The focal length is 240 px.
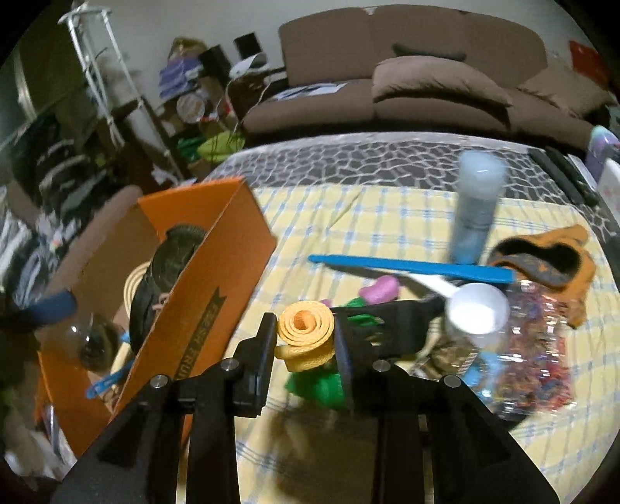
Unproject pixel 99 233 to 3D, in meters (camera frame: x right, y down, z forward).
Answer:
(-0.714, -0.084, 0.600)

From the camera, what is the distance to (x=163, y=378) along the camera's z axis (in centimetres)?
6.5

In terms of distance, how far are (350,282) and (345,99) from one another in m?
0.859

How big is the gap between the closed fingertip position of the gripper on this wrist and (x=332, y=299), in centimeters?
9.0

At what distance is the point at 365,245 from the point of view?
0.247 meters

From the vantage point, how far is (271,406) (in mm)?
160

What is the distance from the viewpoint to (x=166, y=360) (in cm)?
13.3

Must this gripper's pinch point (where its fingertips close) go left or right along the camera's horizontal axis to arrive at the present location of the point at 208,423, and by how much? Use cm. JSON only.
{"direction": "left", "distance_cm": 2.7}

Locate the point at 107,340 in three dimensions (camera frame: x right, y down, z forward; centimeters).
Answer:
(-25.0, 10.6, 21.3)

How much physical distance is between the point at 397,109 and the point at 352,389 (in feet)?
3.008

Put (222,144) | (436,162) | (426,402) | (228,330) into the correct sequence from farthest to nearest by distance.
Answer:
(222,144) > (436,162) > (228,330) > (426,402)

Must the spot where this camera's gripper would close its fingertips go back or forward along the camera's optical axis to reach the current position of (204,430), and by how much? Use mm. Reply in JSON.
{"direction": "back", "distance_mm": 82}

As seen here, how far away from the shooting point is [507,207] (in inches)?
8.70

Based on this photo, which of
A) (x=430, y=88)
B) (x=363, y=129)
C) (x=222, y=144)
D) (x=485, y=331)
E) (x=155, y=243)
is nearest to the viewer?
(x=485, y=331)

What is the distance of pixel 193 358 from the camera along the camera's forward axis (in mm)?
160

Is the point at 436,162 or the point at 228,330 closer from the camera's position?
the point at 228,330

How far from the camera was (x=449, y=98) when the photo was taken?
590 mm

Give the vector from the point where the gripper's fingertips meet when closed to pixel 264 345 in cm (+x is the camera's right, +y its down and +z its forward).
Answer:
(-1.7, -0.1, -3.9)

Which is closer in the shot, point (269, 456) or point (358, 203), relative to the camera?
point (269, 456)

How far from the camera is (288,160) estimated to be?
443mm

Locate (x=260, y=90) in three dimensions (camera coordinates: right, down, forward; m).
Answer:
(-0.237, -0.898, 1.037)

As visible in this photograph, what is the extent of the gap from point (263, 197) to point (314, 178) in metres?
0.087

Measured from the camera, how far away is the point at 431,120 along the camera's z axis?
667 millimetres

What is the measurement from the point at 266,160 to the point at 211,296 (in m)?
0.377

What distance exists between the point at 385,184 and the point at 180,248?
0.272m

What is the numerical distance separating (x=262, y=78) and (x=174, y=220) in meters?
1.191
